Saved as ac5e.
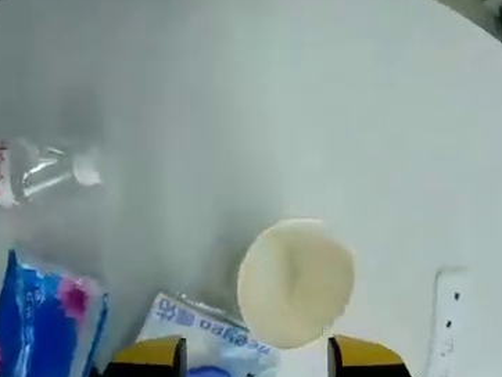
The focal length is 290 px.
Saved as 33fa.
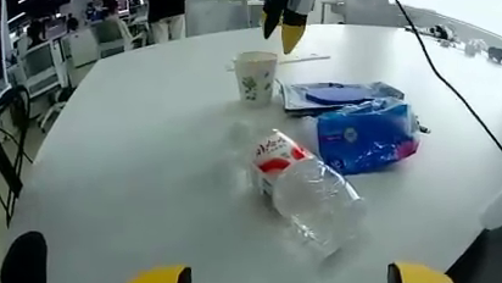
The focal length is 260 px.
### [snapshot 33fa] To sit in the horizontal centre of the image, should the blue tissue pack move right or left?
left

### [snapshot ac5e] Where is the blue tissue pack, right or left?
left

